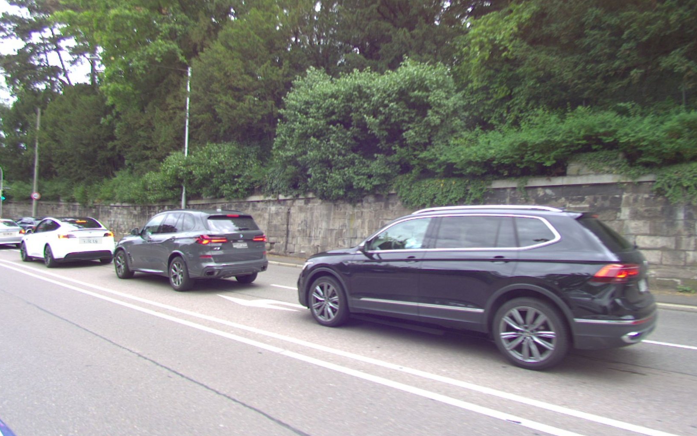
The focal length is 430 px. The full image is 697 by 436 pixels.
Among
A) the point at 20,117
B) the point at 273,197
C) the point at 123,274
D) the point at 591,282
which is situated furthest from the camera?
the point at 20,117

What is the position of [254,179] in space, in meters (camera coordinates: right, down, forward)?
(-3.88, -1.53, 17.42)

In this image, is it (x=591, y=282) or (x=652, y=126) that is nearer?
(x=591, y=282)

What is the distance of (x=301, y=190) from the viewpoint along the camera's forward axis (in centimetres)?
1626

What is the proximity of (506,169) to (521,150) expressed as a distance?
857 millimetres

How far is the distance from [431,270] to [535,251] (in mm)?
1139

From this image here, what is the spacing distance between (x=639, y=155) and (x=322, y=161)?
352 inches

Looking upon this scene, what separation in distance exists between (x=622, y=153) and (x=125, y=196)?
25370 mm

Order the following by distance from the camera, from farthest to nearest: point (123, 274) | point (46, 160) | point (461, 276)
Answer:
point (46, 160)
point (123, 274)
point (461, 276)

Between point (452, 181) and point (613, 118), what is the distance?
4.04 metres

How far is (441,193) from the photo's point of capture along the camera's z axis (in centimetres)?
1229

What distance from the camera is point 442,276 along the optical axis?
491cm

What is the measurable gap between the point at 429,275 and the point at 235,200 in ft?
49.8

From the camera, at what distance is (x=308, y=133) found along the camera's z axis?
1481cm

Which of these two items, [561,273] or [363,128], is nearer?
[561,273]

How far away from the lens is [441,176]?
12374 mm

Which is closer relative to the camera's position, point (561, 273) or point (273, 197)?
point (561, 273)

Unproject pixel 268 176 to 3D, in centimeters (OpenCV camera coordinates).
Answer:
(-325, -163, 1733)

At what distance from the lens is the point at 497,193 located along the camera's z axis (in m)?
11.4

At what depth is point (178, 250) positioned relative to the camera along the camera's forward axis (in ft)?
29.4

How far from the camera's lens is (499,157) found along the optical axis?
10891 millimetres

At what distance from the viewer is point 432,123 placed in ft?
40.0

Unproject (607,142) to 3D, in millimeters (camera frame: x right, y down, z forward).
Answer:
(6287, -1778, 10576)
